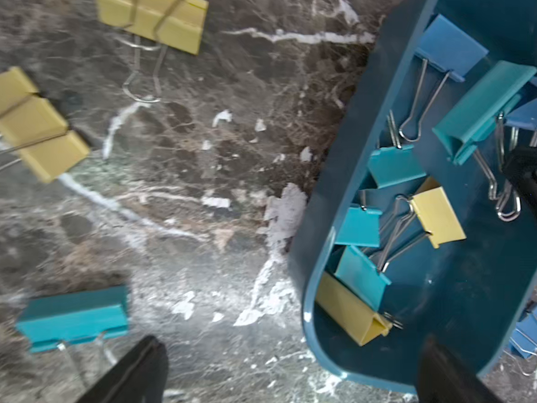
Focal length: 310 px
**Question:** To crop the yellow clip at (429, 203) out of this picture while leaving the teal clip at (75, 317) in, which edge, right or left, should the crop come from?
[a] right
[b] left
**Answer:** [a] right

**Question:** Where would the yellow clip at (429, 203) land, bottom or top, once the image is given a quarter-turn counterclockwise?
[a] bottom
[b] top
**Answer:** [b] top

